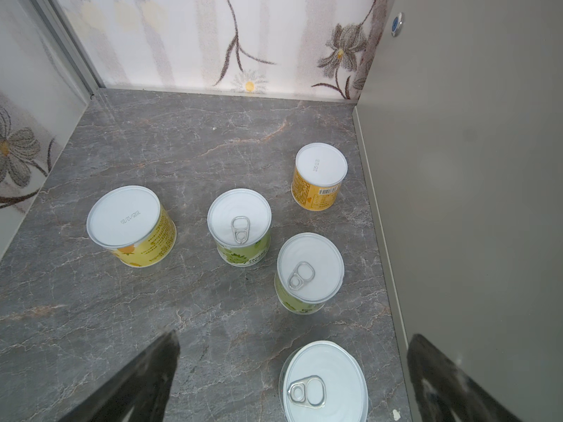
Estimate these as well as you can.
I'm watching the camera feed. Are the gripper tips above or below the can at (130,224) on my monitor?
below
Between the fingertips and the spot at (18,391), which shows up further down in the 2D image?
the spot at (18,391)
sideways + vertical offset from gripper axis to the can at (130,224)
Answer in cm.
left: 17 and down: 5
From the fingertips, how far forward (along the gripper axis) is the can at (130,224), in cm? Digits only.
17
